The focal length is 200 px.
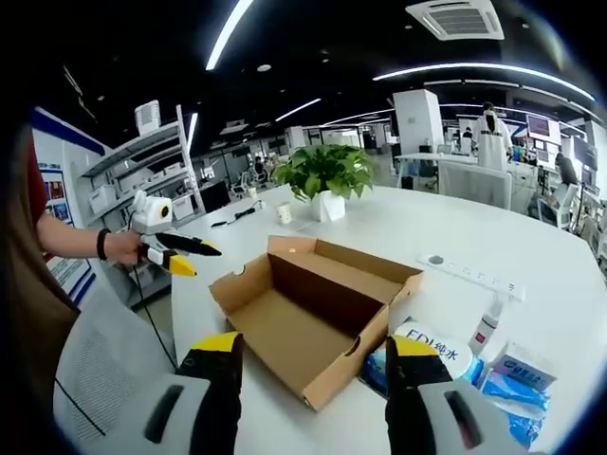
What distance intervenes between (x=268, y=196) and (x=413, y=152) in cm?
481.9

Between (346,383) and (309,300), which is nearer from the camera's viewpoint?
(346,383)

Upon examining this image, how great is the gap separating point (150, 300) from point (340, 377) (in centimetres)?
263.1

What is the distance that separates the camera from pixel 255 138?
5557 mm

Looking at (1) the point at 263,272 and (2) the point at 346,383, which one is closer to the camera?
(2) the point at 346,383

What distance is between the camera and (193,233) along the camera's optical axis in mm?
1070

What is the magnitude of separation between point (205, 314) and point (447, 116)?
23.602 feet

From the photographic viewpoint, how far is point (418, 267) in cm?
42.1

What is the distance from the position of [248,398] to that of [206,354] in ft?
0.74

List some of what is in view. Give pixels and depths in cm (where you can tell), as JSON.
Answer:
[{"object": "potted plant", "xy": [323, 175], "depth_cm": 66.5}, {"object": "small bottle", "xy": [488, 327]}, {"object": "power strip", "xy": [469, 275], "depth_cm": 34.6}, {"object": "open brown cardboard shoe box", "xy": [318, 308], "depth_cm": 36.7}]

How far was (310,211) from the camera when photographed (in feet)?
3.08

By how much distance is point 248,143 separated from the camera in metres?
5.52

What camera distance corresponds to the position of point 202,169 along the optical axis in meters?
5.17

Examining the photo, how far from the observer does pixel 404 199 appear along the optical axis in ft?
2.87

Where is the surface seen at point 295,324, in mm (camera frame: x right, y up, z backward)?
(-33, -147, -344)

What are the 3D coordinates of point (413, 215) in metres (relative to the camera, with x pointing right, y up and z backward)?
(0.383, 0.109, -0.690)

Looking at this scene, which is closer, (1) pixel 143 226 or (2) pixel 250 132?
(1) pixel 143 226

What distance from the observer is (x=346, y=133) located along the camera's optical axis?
5.57 m
